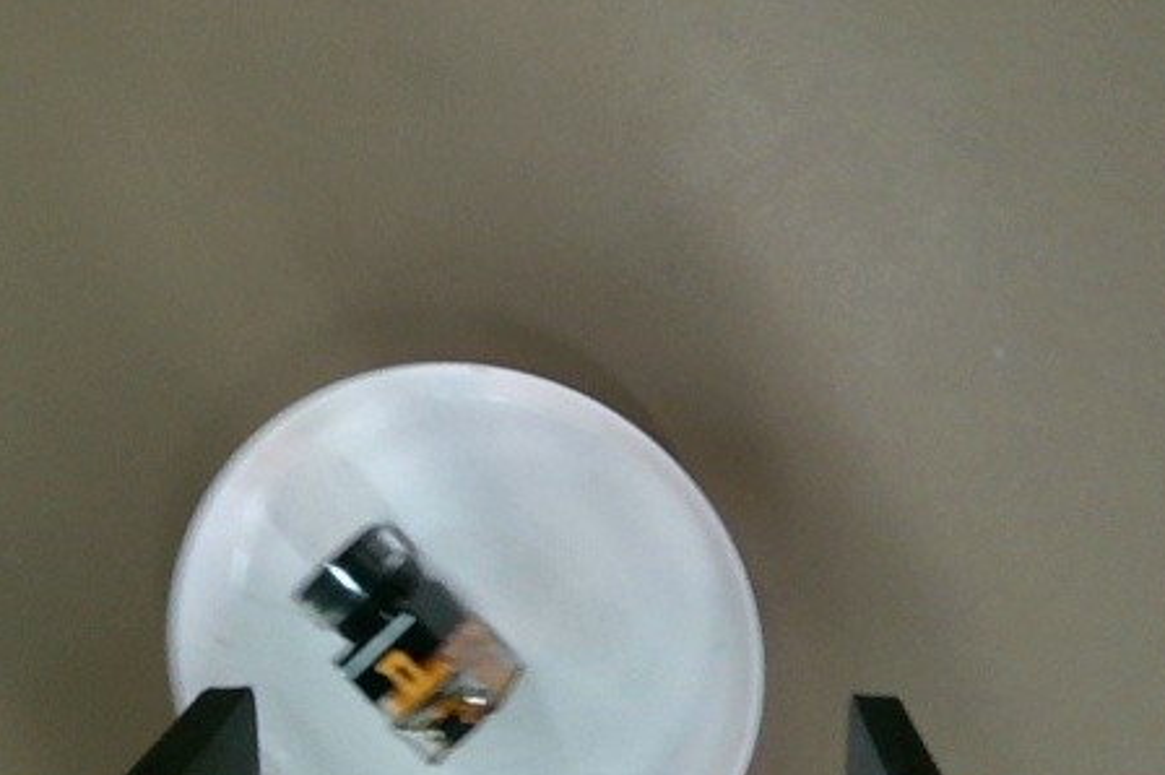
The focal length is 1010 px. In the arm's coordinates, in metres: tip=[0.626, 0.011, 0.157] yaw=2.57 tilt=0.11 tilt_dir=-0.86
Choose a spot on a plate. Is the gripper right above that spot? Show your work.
Plate: pixel (544, 505)
Spot straight below the gripper: (638, 508)
Error right in the image ≈ -0.029 m
Error up in the image ≈ 0.000 m
Image right, in the arm's axes = (cos(yaw), sin(yaw)) = (cos(2.57), sin(2.57)) = (-0.841, 0.541)
Image up, in the arm's axes = (-sin(yaw), cos(yaw)) = (-0.541, -0.841)
Move = error right · image right + error up · image up = -0.029 · (-0.841, 0.541) + 0.000 · (-0.541, -0.841) = (0.024, -0.016) m
New position = tip + move = (0.626, 0.011) + (0.024, -0.016) = (0.650, -0.005) m
Length of the move = √(0.024² + (-0.016)²) = 0.029 m
Lined up (within 0.02 m)? 0.029 ≥ 0.02, so no
